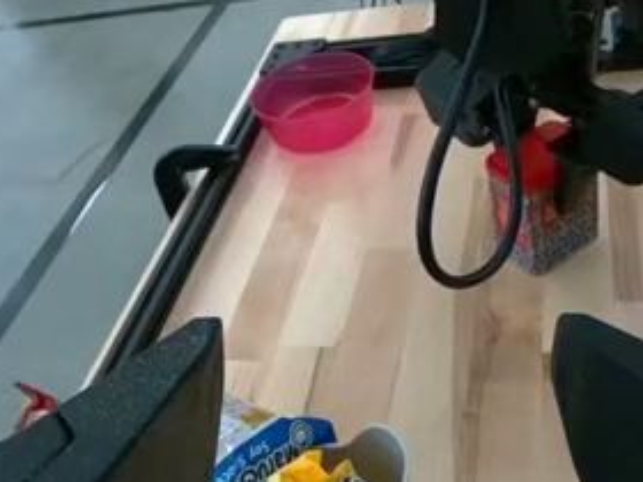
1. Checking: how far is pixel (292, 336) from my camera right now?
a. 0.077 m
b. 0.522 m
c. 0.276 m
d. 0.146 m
b
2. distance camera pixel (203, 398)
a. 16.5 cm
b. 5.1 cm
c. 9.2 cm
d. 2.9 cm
c
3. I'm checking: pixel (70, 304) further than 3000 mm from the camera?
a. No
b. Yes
a
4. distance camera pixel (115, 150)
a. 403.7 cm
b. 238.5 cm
b
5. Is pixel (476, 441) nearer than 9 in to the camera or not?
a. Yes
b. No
b
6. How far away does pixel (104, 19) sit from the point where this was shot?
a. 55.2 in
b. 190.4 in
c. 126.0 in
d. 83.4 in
c
